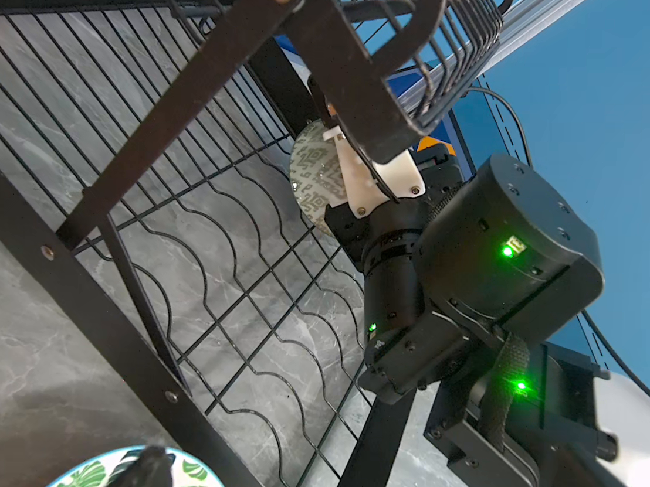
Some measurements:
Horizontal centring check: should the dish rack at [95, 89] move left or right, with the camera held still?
right
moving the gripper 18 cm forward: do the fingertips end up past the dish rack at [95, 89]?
no
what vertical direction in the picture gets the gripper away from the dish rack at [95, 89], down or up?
down
